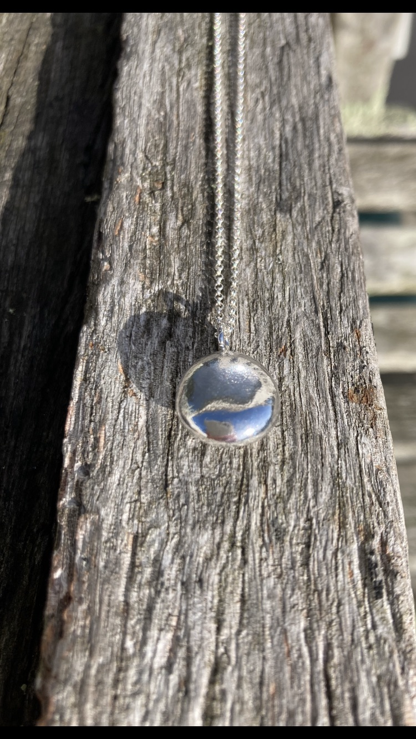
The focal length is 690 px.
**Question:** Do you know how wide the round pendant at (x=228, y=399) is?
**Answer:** Approximately 0.9 in

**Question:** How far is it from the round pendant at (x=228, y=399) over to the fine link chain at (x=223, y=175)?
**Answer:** Approximately 2.4 in

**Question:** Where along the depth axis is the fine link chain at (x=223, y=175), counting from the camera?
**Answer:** Approximately 6.9 in

